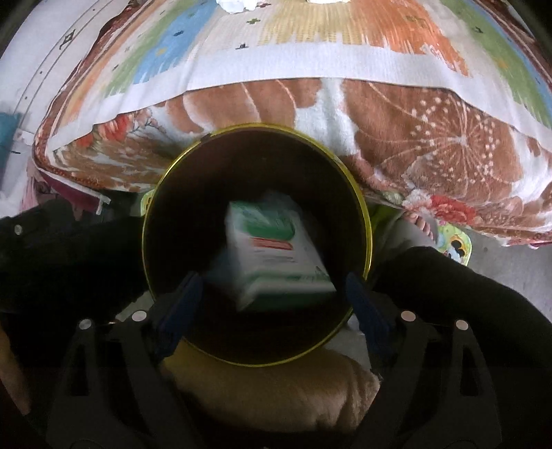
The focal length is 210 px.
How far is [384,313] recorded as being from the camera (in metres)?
0.072

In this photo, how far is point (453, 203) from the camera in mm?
199

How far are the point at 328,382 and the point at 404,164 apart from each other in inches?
9.84

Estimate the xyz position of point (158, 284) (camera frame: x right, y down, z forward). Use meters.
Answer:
(-0.138, 0.079, 0.219)

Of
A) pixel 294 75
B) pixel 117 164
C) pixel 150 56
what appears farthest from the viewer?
pixel 117 164

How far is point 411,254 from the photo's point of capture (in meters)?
0.268

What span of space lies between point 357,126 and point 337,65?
2.29 inches

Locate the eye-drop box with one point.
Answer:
(276, 256)

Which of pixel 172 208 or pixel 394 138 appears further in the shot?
pixel 172 208

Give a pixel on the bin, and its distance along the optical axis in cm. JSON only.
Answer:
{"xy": [362, 204], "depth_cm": 16.5}

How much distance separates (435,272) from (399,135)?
0.561 feet

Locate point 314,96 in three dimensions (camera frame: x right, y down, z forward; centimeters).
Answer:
(3.5, -10.5, 15.8)

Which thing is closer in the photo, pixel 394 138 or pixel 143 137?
pixel 394 138

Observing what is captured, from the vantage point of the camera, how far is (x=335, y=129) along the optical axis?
6.92 inches

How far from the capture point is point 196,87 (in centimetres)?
17.4

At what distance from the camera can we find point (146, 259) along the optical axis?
21.8 centimetres

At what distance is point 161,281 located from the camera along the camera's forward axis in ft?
0.743

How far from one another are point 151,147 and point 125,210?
0.795 meters

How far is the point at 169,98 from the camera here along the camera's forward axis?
188mm
